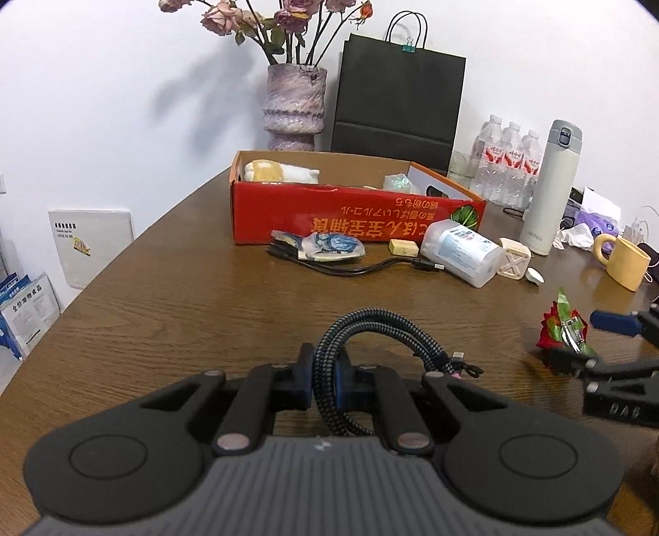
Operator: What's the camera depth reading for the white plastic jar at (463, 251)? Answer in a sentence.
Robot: Along the camera's viewing axis, the white plastic jar at (463, 251) is 12.0 inches out.
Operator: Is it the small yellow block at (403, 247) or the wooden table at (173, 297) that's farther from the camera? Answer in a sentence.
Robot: Checking the small yellow block at (403, 247) against the wooden table at (173, 297), the farther from the camera turns out to be the small yellow block.
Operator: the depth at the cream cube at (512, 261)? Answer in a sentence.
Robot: The range from the camera to the cream cube at (512, 261) is 13.1 inches.
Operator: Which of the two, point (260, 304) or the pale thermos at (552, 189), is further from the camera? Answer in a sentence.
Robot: Of point (260, 304) and the pale thermos at (552, 189), the more distant from the viewpoint is the pale thermos at (552, 189).
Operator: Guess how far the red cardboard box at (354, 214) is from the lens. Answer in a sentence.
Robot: The z-distance from the camera to the red cardboard box at (354, 214) is 13.2 inches.
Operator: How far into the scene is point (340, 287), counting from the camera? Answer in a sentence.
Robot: The distance between the lens and point (340, 287) is 11.2 inches.
